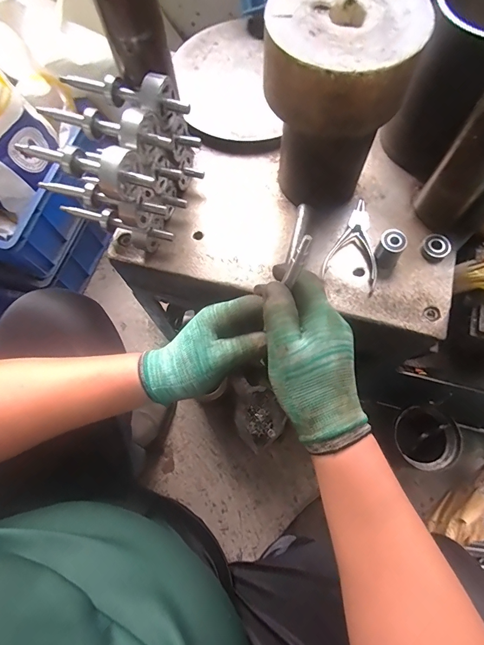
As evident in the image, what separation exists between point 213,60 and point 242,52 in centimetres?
5.0

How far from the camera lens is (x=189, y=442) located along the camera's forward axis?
2.740 ft

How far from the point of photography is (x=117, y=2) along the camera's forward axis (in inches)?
13.40

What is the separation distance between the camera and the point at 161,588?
308mm

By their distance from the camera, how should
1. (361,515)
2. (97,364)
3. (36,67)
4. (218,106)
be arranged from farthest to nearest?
(36,67), (218,106), (97,364), (361,515)

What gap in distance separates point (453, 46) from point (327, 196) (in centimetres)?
20.0

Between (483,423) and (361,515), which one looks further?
(483,423)

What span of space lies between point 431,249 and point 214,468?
63.0cm

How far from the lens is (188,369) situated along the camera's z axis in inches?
13.39

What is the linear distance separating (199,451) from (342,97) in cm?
73.6

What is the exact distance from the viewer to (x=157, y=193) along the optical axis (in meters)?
0.451

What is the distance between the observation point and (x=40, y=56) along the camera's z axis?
74.5 cm

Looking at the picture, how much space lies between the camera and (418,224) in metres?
0.502

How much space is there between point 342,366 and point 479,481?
613 millimetres

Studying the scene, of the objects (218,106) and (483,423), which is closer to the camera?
(218,106)

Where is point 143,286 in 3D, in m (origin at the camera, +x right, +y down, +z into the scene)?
(-0.156, -0.057, 0.569)

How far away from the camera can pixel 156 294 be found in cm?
57.7

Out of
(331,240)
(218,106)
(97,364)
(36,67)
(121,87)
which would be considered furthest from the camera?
(36,67)

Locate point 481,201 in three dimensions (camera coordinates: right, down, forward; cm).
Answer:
(30.1, -15.2, 45.2)

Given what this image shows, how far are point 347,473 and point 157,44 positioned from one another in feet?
1.550

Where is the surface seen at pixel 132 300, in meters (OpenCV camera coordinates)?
(-0.288, -0.058, 0.946)

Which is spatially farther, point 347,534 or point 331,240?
point 331,240

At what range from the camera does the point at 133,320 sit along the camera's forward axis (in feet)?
3.058
